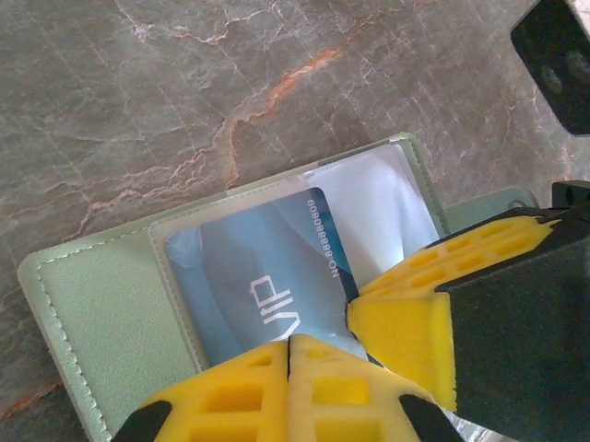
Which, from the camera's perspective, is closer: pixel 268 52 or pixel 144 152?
pixel 144 152

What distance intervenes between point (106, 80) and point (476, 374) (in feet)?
0.44

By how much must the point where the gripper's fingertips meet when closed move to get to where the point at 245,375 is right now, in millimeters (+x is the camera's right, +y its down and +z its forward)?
(-10, -4, -22)

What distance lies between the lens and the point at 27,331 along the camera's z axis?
87mm

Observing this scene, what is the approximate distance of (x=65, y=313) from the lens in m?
0.09

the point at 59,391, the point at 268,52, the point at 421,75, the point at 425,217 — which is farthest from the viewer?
the point at 421,75

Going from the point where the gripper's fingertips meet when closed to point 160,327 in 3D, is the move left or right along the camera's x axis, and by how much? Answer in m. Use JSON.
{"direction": "left", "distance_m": 0.038}

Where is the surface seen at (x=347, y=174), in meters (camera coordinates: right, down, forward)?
(0.023, -0.020, 0.150)

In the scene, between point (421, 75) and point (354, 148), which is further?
point (421, 75)

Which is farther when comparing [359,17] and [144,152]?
[359,17]

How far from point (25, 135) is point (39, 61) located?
0.076ft

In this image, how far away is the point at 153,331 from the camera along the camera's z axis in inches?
3.99

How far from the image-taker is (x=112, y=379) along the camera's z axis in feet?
0.31

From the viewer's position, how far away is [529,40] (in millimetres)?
117

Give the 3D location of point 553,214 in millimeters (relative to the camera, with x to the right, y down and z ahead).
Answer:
(81, -2, 110)

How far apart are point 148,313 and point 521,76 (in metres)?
0.31

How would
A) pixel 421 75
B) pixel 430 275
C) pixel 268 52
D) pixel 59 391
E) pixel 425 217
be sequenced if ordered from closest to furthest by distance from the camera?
pixel 59 391, pixel 430 275, pixel 268 52, pixel 425 217, pixel 421 75

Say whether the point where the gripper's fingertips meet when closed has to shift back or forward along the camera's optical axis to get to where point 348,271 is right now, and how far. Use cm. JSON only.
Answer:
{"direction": "forward", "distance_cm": 3.3}

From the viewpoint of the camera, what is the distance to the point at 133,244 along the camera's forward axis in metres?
0.10

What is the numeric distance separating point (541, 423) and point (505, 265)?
0.04m

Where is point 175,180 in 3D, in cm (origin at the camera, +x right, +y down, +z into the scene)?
(-3.7, -1.3, 11.5)

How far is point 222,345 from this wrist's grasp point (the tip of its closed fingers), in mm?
25

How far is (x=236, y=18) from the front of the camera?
0.466 ft

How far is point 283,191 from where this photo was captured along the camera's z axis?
129 millimetres

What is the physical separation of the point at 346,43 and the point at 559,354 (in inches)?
5.98

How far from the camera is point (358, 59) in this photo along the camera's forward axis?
0.18m

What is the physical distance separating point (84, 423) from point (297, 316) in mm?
64
